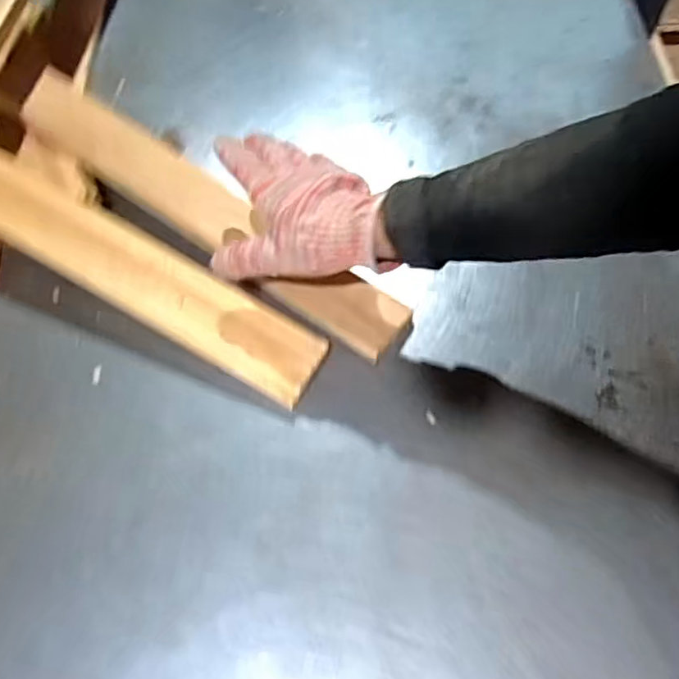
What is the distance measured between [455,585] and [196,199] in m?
0.377

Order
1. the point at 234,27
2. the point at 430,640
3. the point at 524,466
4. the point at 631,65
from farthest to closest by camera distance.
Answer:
the point at 234,27 > the point at 631,65 > the point at 524,466 > the point at 430,640

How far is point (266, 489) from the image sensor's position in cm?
48.5

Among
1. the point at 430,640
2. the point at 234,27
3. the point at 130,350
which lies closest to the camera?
the point at 430,640

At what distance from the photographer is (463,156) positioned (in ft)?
2.059

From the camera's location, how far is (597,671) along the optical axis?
0.422 meters

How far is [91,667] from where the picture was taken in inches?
16.49

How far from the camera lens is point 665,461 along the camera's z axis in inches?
18.72

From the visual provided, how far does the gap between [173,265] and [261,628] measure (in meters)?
0.284

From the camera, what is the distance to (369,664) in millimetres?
424

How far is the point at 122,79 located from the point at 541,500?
61.3cm

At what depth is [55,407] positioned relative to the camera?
51.2 centimetres

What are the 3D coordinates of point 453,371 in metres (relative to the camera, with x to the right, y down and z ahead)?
(0.093, 0.026, 0.519)

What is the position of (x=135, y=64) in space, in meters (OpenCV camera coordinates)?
(-0.235, -0.317, 0.712)

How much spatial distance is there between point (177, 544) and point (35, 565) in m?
0.100

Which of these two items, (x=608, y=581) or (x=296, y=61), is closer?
(x=608, y=581)

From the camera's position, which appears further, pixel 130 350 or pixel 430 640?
pixel 130 350

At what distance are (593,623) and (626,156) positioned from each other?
0.306m

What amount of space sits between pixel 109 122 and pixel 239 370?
27.8cm

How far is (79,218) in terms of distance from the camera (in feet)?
1.748

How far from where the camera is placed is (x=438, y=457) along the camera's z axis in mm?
483

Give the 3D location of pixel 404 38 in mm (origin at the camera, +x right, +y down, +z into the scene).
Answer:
(74, -341, 705)

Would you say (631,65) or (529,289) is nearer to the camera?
(529,289)
